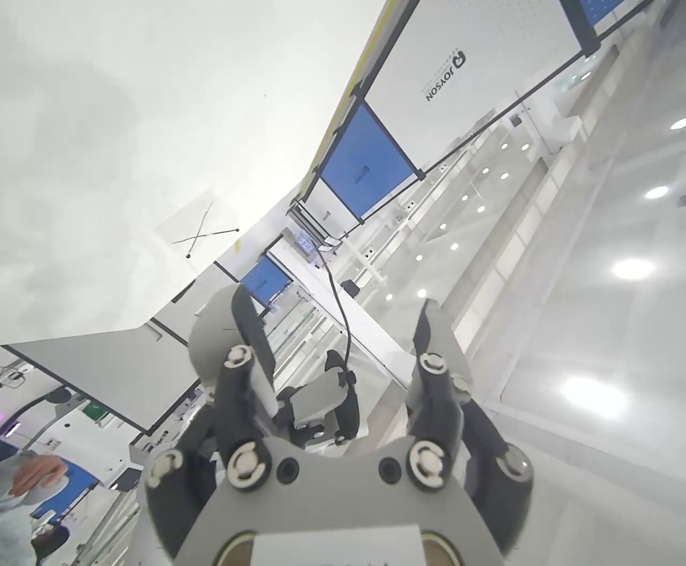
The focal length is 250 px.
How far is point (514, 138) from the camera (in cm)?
453.6
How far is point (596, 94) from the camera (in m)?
4.10
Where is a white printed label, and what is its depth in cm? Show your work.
Location: (387, 545)
Edges: (253, 545), (422, 545)
Span in pixels = 422 - 253 = 169 px
Real span ≈ 3.3 cm
Depth = focal length × real span / span in pixels = 250 × 3.3 / 169 = 4.9 cm
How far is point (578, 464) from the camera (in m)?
2.11
